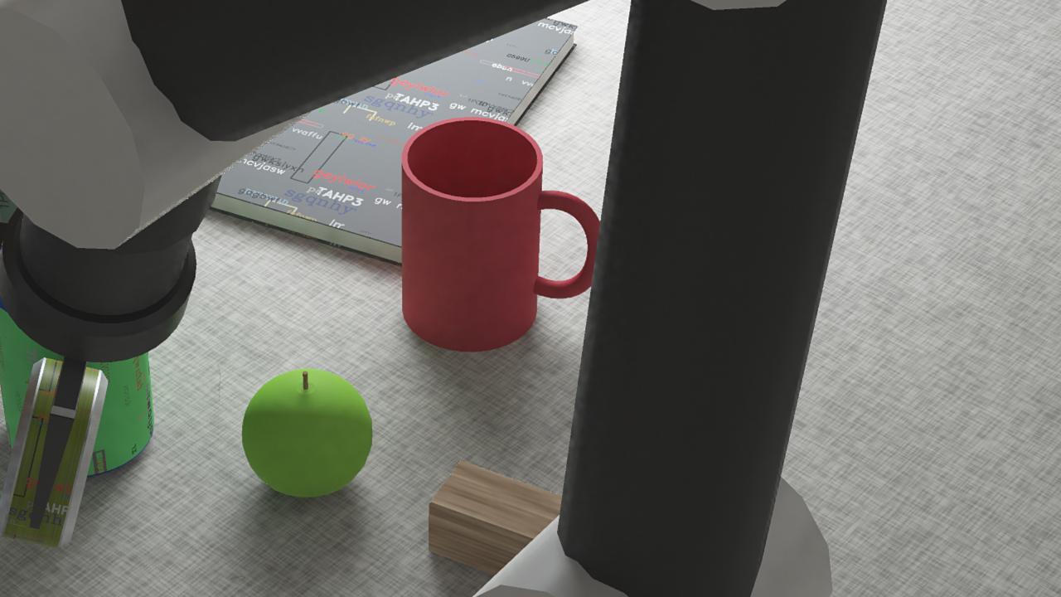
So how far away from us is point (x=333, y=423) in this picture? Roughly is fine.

Approx. 1.2m.

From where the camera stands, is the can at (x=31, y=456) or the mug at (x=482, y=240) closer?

The can.

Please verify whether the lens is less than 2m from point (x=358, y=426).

Yes.

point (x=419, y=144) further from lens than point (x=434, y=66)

No.

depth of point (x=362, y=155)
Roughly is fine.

Approx. 1.4m.

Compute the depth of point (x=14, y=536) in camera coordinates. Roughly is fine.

Approx. 1.1m.

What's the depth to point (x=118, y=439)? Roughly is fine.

Approx. 1.2m.

